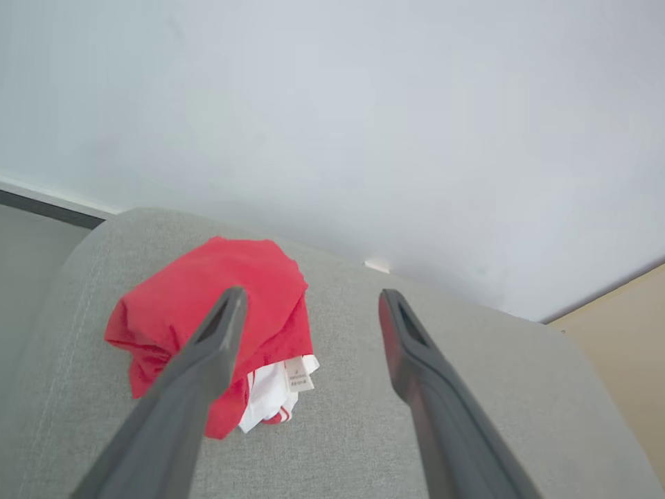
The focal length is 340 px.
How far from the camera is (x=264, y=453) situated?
0.252 meters

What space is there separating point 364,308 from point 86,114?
50.6cm

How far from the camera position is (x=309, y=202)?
0.656m

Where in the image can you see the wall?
(290, 104)

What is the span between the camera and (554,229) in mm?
729

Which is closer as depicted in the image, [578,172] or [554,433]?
[554,433]

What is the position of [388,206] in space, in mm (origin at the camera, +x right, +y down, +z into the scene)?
(108, -83, 670)

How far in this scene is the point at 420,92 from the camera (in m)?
0.521

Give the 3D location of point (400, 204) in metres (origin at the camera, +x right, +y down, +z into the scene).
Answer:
(0.130, -0.087, 0.669)

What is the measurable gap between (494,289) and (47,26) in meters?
0.983

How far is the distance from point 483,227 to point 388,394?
0.501 meters

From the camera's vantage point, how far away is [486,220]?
706mm

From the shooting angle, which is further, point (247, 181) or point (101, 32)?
point (247, 181)

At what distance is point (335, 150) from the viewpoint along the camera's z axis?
22.82 inches

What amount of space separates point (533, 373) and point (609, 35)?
0.470m

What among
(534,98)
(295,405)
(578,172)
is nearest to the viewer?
(295,405)

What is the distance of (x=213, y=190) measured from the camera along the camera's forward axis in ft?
2.032

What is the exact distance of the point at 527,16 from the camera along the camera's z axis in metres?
0.455

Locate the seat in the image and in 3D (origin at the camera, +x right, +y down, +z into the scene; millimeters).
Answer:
[359, 430], at (24, 164, 294)
